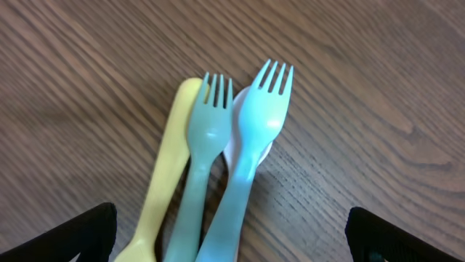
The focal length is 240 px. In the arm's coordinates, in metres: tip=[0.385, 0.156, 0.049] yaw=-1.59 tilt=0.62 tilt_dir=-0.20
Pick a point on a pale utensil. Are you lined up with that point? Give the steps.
Pale utensil: at (264, 110)
Where the gripper would land if it went straight down: (222, 202)
Error right in the image ≈ 0.022 m
Error up in the image ≈ 0.051 m
Image right, in the arm's axes = (cos(yaw), sin(yaw)) = (cos(-1.59), sin(-1.59)) = (-0.019, -1.000)
Image up, in the arm's axes = (-sin(yaw), cos(yaw)) = (1.000, -0.019)
Move = error right × image right + error up × image up = 0.022 × (-0.019, -1.000) + 0.051 × (1.000, -0.019) = (0.051, -0.023) m
Goal = tip + move = (0.385, 0.156) + (0.051, -0.023) = (0.436, 0.133) m
Distance to move = √(0.051² + (-0.023)²) = 0.056 m
Lined up (within 0.02 m)? 0.056 ≥ 0.02, so no
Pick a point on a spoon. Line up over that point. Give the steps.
Spoon: at (231, 150)
Where the gripper would land if it went straight down: (222, 202)
Error right in the image ≈ 0.005 m
Error up in the image ≈ 0.030 m
Image right, in the arm's axes = (cos(yaw), sin(yaw)) = (cos(-1.59), sin(-1.59)) = (-0.019, -1.000)
Image up, in the arm's axes = (-sin(yaw), cos(yaw)) = (1.000, -0.019)
Move = error right × image right + error up × image up = 0.005 × (-0.019, -1.000) + 0.030 × (1.000, -0.019) = (0.030, -0.006) m
Goal = tip + move = (0.385, 0.156) + (0.030, -0.006) = (0.415, 0.150) m
Distance to move = √(0.030² + (-0.006)²) = 0.031 m
Lined up before moving (within 0.02 m)? 0.031 ≥ 0.02, so no
